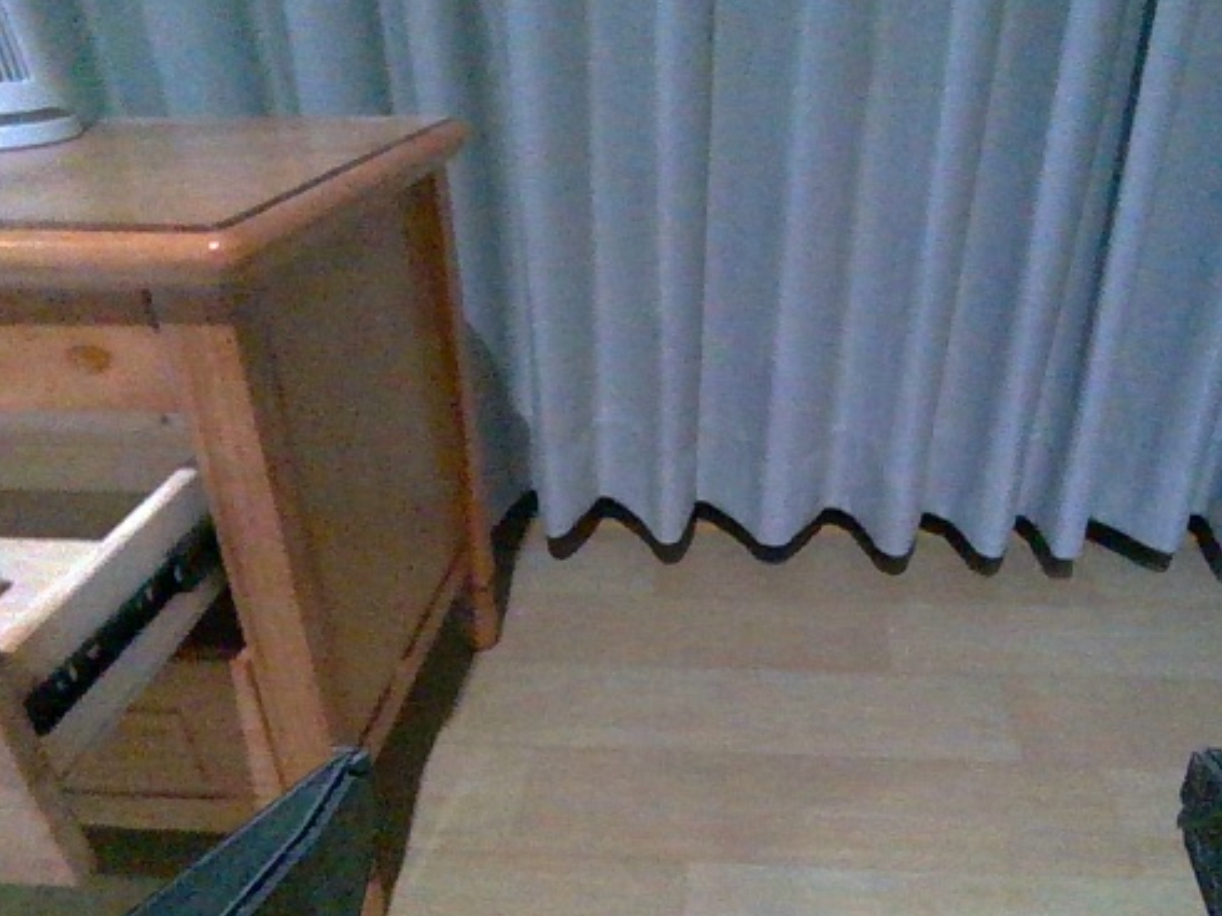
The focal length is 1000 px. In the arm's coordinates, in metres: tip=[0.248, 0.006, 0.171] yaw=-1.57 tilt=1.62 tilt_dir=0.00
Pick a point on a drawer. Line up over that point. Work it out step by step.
Drawer: at (21, 678)
Where the gripper would land: below the picture
Error right in the picture ≈ -0.279 m
Error up in the picture ≈ 0.246 m
Picture right, in the arm's axes = (cos(yaw), sin(yaw)) = (cos(-1.57), sin(-1.57)) = (0.001, -1.000)
Picture up, in the arm's axes = (-sin(yaw), cos(yaw)) = (1.000, 0.001)
Move = error right * picture right + error up * picture up = -0.279 * (0.001, -1.000) + 0.246 * (1.000, 0.001) = (0.246, 0.279) m
Target = tip + move = (0.248, 0.006) + (0.246, 0.279) = (0.494, 0.285) m
Length of the move = sqrt(0.246^2 + 0.279^2) = 0.372 m
Lined up before moving (within 0.02 m)? 0.372 >= 0.02, so no
